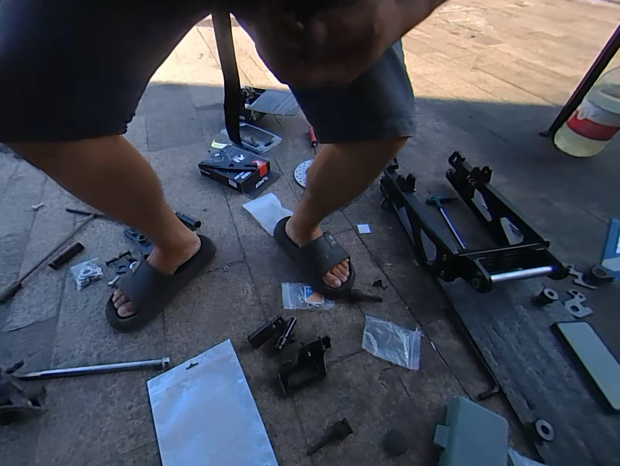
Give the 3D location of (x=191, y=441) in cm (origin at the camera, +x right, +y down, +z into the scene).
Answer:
(-19.4, 34.0, 46.8)

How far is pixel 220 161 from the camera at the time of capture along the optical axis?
90.0 centimetres

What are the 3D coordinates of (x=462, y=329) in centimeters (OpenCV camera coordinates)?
(32.2, 20.3, 60.3)

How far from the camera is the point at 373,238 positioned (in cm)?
77.8

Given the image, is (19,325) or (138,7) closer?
(138,7)

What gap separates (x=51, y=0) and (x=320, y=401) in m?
0.660

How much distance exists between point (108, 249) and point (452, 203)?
0.970 meters

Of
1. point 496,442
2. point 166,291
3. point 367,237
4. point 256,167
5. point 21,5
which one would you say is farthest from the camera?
point 256,167

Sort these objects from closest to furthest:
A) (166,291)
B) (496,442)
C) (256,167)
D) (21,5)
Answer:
(21,5), (496,442), (166,291), (256,167)

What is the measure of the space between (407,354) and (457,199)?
1.719ft

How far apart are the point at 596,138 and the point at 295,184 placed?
112.0cm

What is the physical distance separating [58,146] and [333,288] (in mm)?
516

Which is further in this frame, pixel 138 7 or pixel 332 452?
pixel 332 452

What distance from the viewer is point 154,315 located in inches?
23.80

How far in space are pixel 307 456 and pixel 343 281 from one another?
1.063 feet

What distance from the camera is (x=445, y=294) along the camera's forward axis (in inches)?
26.17

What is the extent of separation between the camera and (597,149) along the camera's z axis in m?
1.096

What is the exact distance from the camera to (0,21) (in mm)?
296

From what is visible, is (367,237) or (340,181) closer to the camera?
(340,181)

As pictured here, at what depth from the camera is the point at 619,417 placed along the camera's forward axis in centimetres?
49.9

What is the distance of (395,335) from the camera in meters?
0.593

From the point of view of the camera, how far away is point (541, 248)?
0.644 m

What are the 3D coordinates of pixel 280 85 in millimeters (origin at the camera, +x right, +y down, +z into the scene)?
(-142, -705, 1373)
